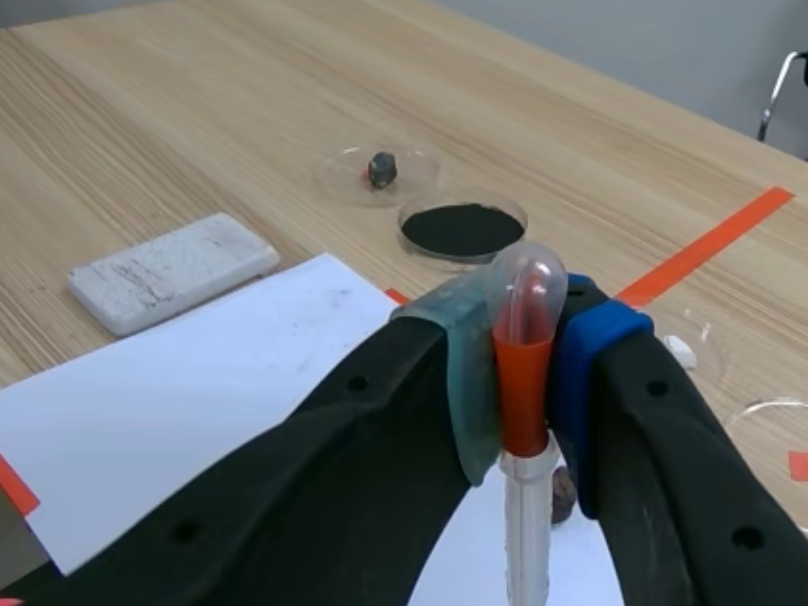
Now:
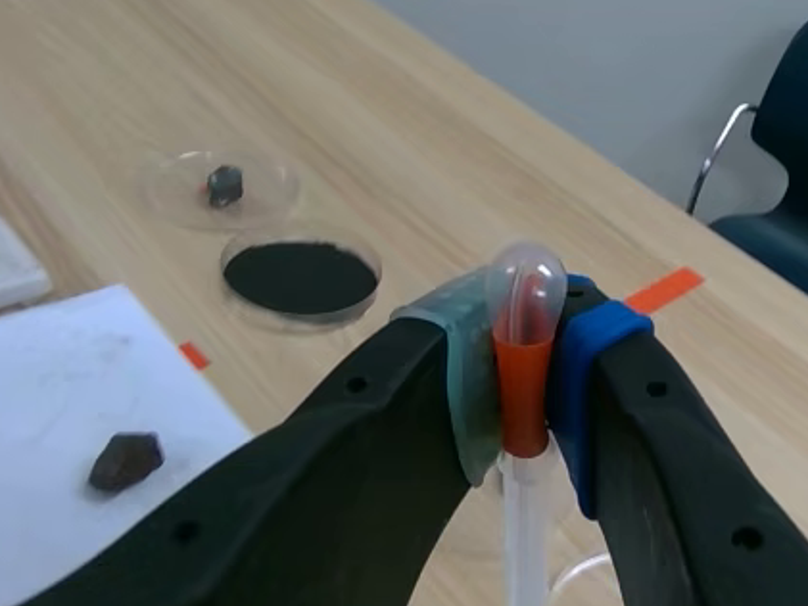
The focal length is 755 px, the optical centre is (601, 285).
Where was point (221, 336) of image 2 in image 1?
[413, 281]
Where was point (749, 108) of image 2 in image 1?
[799, 55]
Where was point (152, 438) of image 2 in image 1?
hidden
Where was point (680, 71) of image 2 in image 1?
[726, 33]
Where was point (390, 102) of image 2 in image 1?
[490, 89]
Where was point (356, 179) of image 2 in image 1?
[481, 153]
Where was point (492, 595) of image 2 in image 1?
hidden
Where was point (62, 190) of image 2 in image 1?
[258, 191]
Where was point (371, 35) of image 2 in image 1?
[458, 37]
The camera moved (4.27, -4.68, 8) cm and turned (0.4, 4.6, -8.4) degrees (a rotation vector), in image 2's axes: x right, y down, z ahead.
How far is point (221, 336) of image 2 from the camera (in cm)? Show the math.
Match in image 1: (413, 281)
Lens distortion: small
With the camera's turn undone = (413, 281) rotated by (-0.4, -4.6, 8.4) degrees = (350, 254)
Parallax in x = 350 - 221 = 129 px
Pixels from centre = 350 - 601 = -251 px
Depth = (focal length × move right - pixels from centre × move ahead) / parallax = (755 × 4.27 - (-251) × 8) / 129 = (3223.85 - (-2008)) / 129 = 5231.85 / 129 = 40.6 cm
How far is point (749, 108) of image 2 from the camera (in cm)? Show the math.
Match in image 1: (799, 55)
Lens distortion: small
With the camera's turn undone = (799, 55) rotated by (-0.4, -4.6, 8.4) degrees = (765, 91)
Parallax in y = 91 - 108 = -17 px
Pixels from centre = 91 - 285 = -194 px
Depth = (focal length × move down - pixels from centre × move ahead) / parallax = (755 × (-4.68) - (-194) × 8) / (-17) = (-3533.4 - (-1552)) / (-17) = -1981.4 / (-17) = 116.6 cm
